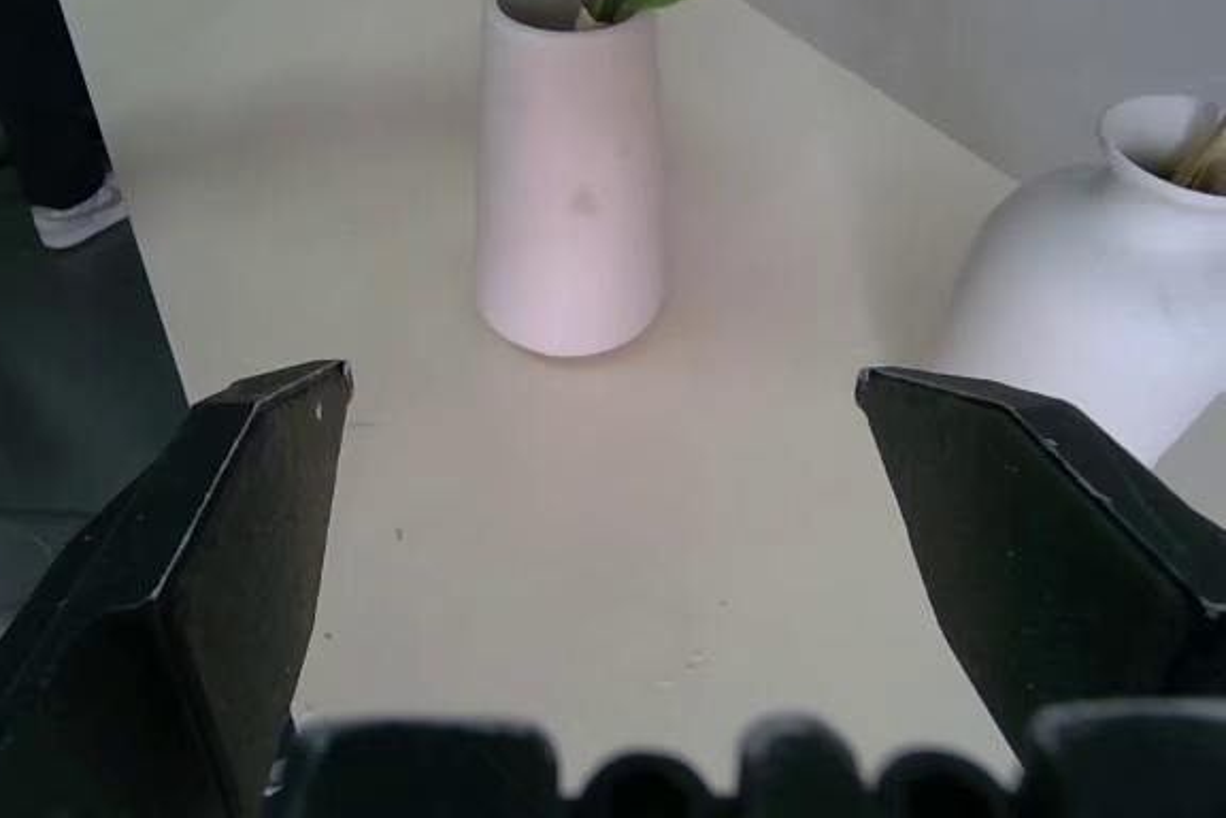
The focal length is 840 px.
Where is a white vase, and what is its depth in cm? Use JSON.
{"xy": [571, 169], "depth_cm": 28.8}
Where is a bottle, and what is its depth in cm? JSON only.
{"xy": [1120, 284], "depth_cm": 22.1}
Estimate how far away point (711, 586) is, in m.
0.286
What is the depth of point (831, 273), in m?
0.388
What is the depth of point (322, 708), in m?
0.260
